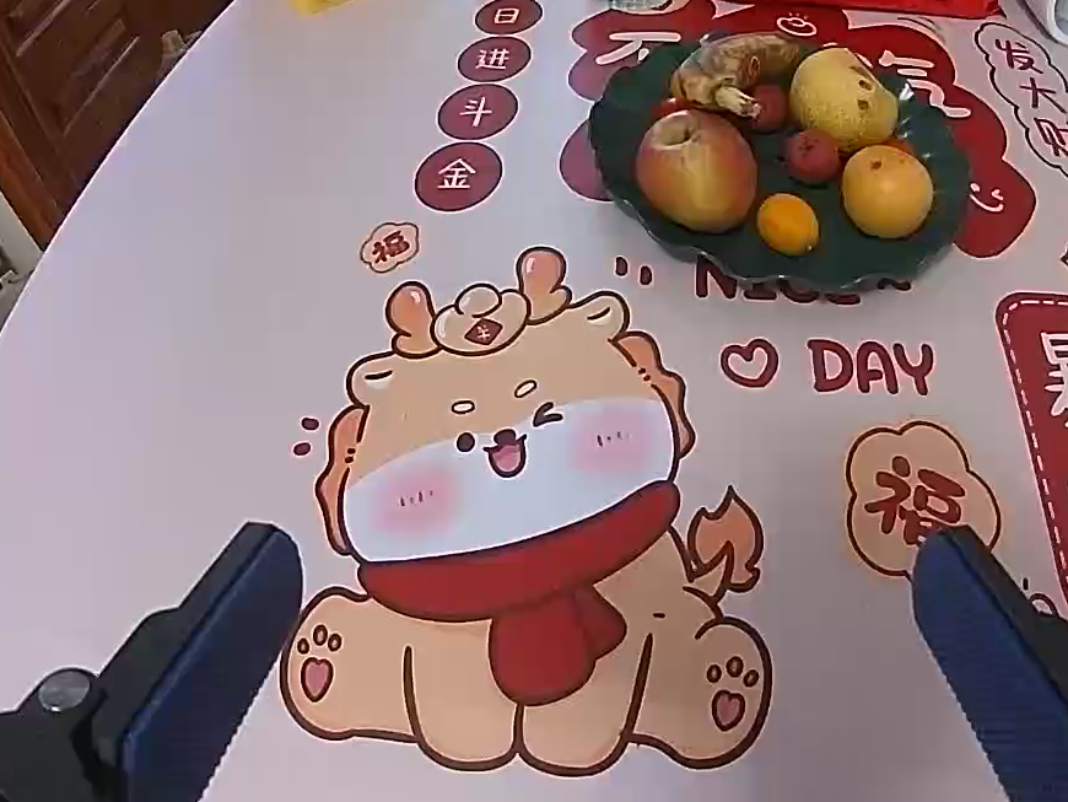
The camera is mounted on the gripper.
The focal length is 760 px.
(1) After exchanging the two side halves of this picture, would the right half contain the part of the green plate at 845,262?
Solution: no
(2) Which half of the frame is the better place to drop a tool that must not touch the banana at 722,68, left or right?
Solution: left
